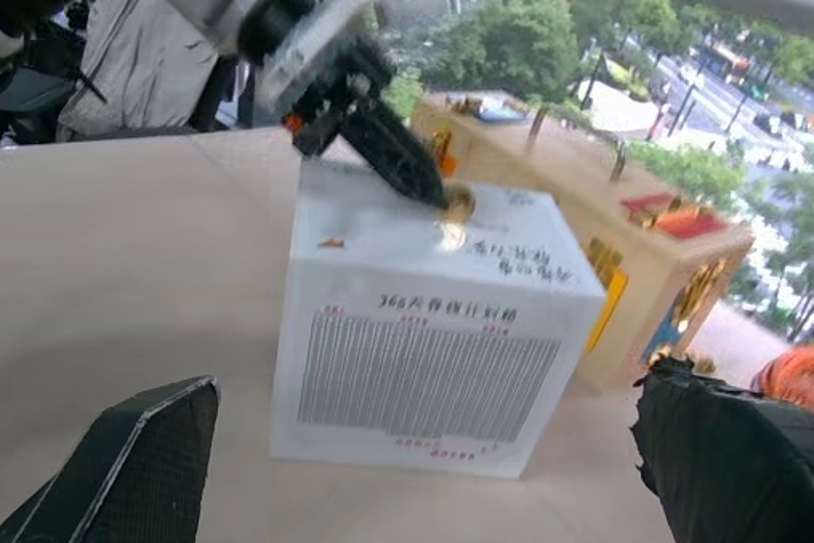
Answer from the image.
I'd like to know the width of the white box. I need it in inches. No need to be exact.
The white box measures 6 in across.

The white box — depth? I need it in inches. No need to be exact.
The camera is separated from the white box by 13 in.

